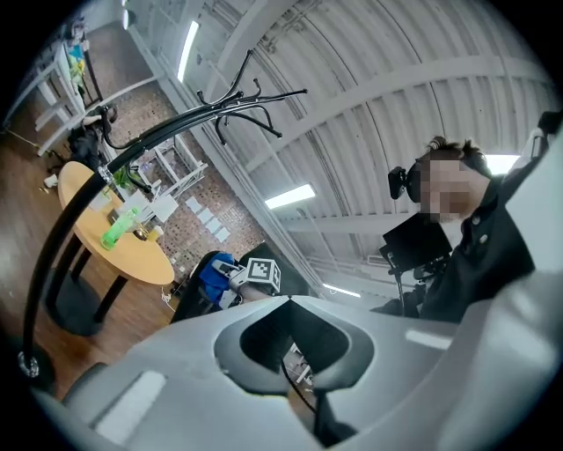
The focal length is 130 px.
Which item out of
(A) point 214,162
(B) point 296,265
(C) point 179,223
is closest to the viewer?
(C) point 179,223

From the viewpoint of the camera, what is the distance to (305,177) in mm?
2284

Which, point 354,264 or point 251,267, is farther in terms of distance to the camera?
point 354,264

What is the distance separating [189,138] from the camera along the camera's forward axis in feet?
7.61

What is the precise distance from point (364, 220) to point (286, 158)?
173.2cm

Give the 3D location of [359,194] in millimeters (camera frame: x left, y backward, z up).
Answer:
(-1149, -1881, 522)

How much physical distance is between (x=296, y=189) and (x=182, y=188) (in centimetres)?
226.3

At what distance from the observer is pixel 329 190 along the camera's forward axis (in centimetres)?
218.7

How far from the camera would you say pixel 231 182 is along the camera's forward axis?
2.85 meters

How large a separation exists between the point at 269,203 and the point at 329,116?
1.70 meters

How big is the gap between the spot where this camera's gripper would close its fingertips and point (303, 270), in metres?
4.20

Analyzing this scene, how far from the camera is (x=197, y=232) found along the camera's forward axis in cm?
245.8

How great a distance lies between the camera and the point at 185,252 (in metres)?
2.29

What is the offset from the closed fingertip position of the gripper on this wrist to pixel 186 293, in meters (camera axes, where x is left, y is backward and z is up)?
(0.299, -0.206, -0.142)

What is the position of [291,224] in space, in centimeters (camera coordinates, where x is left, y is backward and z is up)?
(-15.6, -334.9, 8.9)

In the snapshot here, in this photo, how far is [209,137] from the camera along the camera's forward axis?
97.72 inches

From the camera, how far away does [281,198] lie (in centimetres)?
213.9

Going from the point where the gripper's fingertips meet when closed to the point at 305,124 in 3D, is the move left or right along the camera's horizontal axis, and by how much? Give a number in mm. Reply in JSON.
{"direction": "right", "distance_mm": 241}

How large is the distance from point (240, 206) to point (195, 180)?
1.16 meters

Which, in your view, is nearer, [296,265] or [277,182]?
[277,182]

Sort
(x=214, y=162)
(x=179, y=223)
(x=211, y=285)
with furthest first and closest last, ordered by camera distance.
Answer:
(x=214, y=162), (x=179, y=223), (x=211, y=285)

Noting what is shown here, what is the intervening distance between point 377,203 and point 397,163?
0.68 meters

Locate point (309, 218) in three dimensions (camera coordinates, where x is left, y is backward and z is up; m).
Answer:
(-0.540, -2.980, 0.200)

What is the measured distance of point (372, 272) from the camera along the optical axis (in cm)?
239.3

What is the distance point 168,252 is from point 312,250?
342.9cm

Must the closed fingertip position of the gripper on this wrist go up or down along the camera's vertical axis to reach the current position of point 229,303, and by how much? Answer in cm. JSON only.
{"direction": "down", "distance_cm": 13.1}
